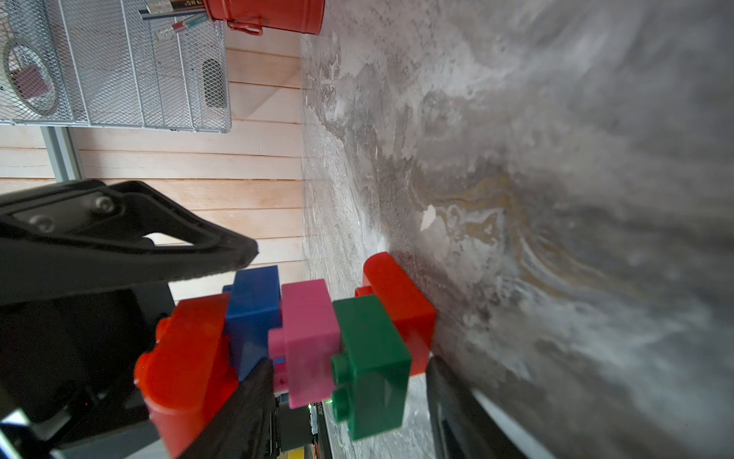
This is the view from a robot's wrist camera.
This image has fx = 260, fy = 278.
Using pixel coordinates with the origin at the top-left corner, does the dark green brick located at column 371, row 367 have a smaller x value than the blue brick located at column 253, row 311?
no
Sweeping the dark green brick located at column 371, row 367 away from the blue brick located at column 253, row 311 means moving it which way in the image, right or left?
right
